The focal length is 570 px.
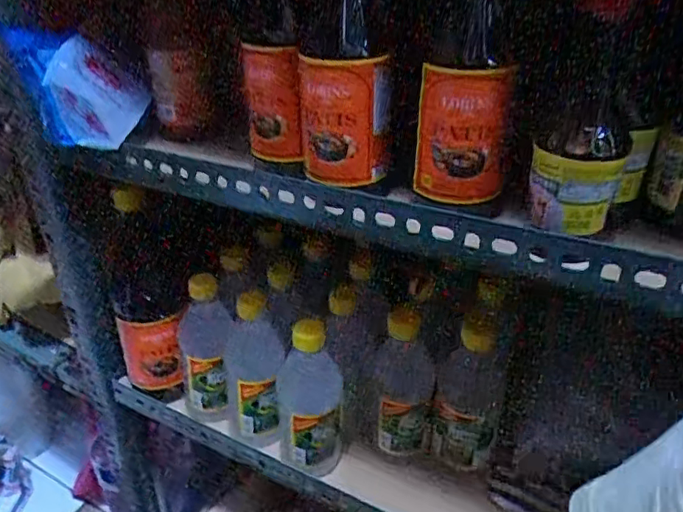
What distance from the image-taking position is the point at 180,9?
0.425m

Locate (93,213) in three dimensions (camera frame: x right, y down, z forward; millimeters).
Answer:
(-248, -43, 553)

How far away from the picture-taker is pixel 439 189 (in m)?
0.366

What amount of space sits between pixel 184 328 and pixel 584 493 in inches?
16.05

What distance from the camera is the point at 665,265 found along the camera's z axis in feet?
0.997

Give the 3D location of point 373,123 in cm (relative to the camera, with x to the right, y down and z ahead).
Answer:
(2.0, -8.5, 36.3)

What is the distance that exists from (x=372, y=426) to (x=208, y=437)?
7.36 inches

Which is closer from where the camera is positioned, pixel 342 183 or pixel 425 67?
pixel 425 67

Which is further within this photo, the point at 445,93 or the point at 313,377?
the point at 313,377

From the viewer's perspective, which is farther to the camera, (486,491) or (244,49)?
(486,491)

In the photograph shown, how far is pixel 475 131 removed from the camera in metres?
0.337

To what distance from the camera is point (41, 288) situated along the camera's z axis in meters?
0.675

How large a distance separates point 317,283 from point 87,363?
0.342 metres

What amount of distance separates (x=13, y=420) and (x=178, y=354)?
571 mm

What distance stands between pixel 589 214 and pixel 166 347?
45.7cm

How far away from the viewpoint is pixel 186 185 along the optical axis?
445mm

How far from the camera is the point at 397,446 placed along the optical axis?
581mm

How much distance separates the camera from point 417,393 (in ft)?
1.810

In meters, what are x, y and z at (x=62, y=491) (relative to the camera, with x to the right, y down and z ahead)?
(-0.497, 0.420, 0.984)

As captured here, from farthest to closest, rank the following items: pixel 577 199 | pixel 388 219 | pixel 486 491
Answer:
1. pixel 486 491
2. pixel 388 219
3. pixel 577 199

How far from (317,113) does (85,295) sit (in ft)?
1.245

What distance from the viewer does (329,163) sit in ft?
1.261

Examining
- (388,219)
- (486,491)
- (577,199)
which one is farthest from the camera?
(486,491)
